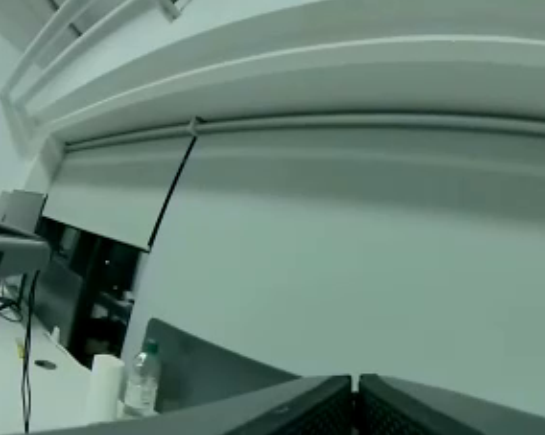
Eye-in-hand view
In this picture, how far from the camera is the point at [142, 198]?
55.4 in.
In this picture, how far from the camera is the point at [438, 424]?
2.3 in.
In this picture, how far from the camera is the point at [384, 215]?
29.5 in.
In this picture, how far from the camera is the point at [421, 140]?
30.7 in.
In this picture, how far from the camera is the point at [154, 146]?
61.0 in.
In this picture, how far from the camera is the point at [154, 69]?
55.9 in.
